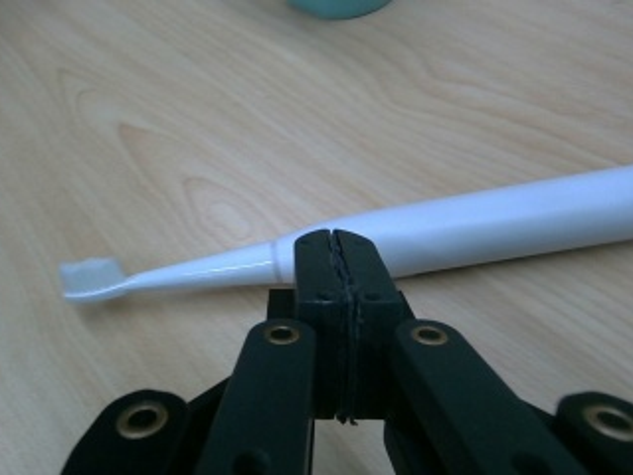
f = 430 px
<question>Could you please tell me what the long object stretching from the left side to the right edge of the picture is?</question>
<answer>It is a white electric toothbrush.</answer>
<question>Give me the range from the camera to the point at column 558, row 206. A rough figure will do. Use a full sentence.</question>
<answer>From the look of it, the point at column 558, row 206 is 15 cm from the camera.</answer>
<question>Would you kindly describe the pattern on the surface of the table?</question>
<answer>The table has a light wood grain pattern with wavy lines and curved shapes.</answer>
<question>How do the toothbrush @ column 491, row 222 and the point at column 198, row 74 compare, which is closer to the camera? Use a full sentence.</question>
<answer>Between the toothbrush @ column 491, row 222 and the point at column 198, row 74, the lens is nearest to the toothbrush @ column 491, row 222.</answer>
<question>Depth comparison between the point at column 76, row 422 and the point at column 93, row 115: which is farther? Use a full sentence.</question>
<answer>Between the point at column 76, row 422 and the point at column 93, row 115, the one lying at greater depth is the point at column 93, row 115.</answer>
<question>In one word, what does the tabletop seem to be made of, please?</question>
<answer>Wood</answer>
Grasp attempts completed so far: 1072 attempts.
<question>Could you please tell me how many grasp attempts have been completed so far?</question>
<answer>So far, 1072 grasp attempts have been completed.</answer>
